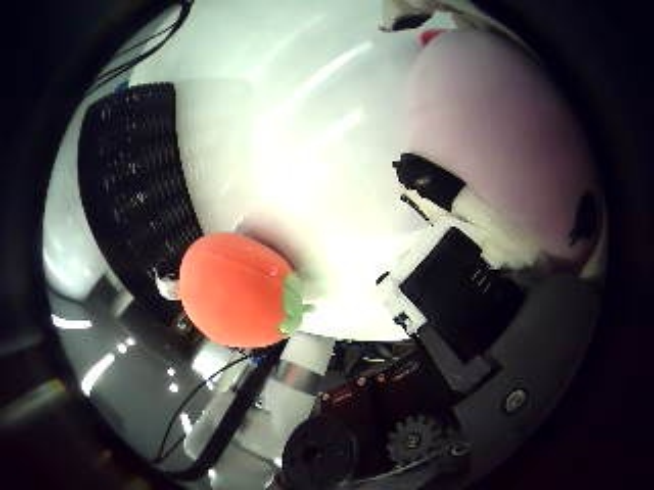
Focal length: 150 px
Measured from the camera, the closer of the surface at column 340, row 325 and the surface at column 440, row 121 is the surface at column 440, row 121.
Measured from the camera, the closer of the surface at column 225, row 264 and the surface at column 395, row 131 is the surface at column 395, row 131.
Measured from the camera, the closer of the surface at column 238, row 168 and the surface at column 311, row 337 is the surface at column 238, row 168.
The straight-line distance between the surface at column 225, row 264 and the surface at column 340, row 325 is 17.9 cm.
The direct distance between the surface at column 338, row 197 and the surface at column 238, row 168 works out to 9.0 cm.
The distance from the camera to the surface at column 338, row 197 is 10.1 cm.
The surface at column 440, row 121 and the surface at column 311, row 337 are 34.3 cm apart.
